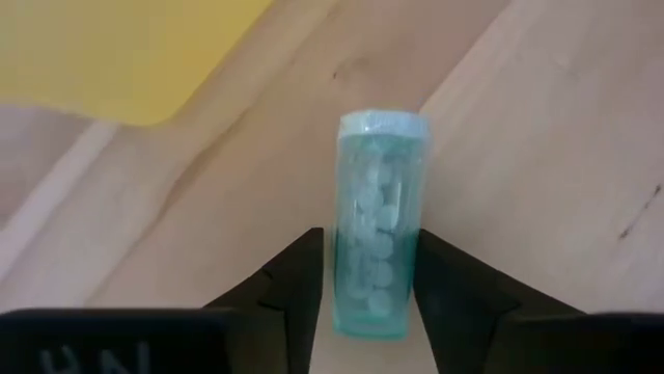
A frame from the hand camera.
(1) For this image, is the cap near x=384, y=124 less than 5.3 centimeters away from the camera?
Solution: No
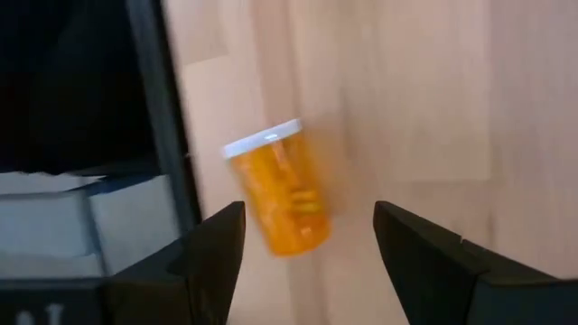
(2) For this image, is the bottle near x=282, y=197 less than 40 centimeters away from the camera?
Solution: Yes
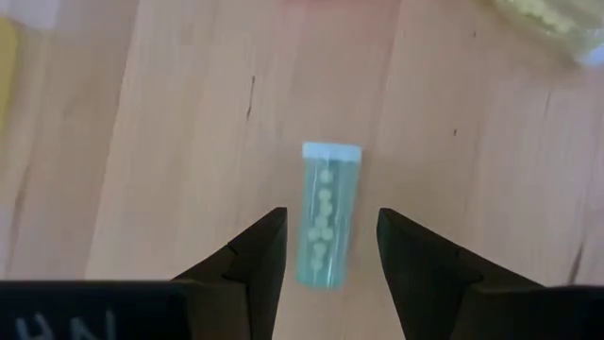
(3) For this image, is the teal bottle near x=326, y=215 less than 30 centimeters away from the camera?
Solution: Yes
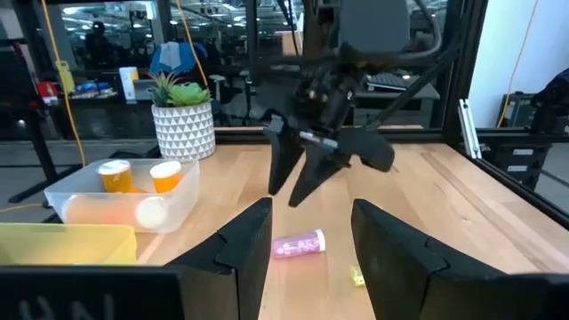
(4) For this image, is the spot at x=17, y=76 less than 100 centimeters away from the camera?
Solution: No
